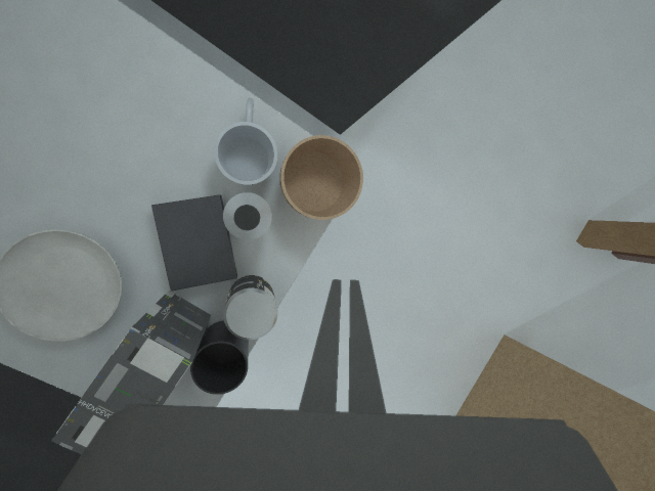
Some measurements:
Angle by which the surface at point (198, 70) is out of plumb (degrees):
90
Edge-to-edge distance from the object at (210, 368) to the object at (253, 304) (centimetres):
1.2
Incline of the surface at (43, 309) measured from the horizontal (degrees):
1
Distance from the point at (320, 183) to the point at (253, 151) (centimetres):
12.0
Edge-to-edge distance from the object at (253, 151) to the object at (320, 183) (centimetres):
0.8
